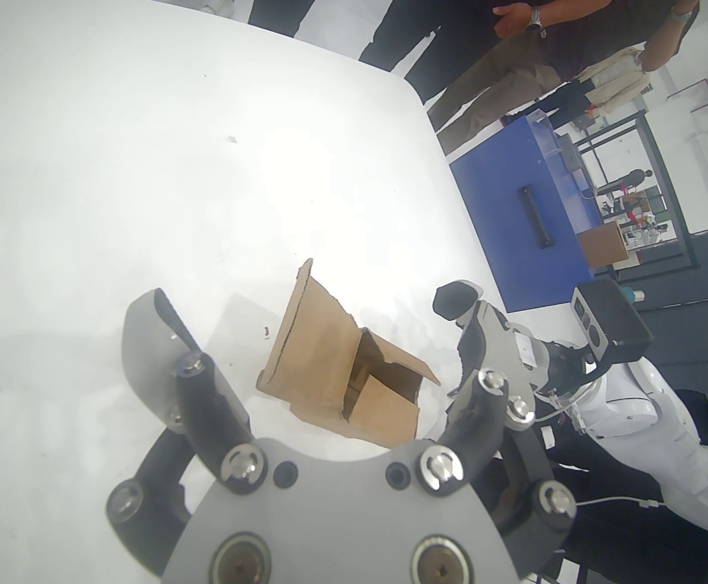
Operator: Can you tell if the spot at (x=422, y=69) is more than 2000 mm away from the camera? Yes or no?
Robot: No.
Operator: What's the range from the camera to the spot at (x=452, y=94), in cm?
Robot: 114.6 cm.
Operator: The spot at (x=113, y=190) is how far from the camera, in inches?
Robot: 8.0 in.
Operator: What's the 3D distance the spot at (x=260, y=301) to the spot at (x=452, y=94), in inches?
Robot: 54.7 in.
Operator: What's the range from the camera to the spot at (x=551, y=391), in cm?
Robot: 27.5 cm.
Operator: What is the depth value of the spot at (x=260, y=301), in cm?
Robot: 25.6 cm.
